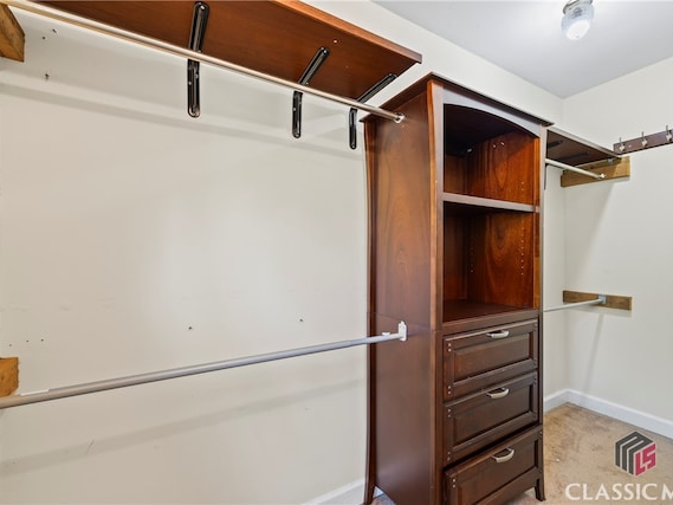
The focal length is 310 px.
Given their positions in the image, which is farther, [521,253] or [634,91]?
[634,91]

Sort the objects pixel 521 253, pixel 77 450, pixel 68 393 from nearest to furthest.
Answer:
1. pixel 68 393
2. pixel 77 450
3. pixel 521 253

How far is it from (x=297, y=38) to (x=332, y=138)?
20.5 inches

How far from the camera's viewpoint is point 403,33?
5.79 ft

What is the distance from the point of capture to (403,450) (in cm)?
139

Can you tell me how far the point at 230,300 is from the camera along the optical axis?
1.29 metres

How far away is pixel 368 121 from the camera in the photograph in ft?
5.24

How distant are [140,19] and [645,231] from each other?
3.15 metres

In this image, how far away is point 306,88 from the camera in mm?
1191

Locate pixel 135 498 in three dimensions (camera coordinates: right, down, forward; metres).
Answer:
(-0.72, 0.88, 1.11)

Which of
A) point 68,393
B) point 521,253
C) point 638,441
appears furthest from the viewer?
point 638,441

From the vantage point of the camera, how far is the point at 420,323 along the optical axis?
1295 mm

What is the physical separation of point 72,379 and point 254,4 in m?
1.31

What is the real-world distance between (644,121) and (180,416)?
134 inches

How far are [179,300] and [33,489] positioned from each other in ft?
2.27

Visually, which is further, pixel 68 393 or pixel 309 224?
pixel 309 224

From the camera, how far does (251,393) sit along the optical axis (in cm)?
134

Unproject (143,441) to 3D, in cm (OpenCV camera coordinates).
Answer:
(-70, 69, 113)

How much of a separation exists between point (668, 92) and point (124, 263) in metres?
3.38

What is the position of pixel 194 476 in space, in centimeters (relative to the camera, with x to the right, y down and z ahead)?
(-55, 87, 121)

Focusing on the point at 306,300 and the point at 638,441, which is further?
the point at 638,441

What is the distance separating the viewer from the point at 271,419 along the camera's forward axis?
1.38m

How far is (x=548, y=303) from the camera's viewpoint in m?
2.58
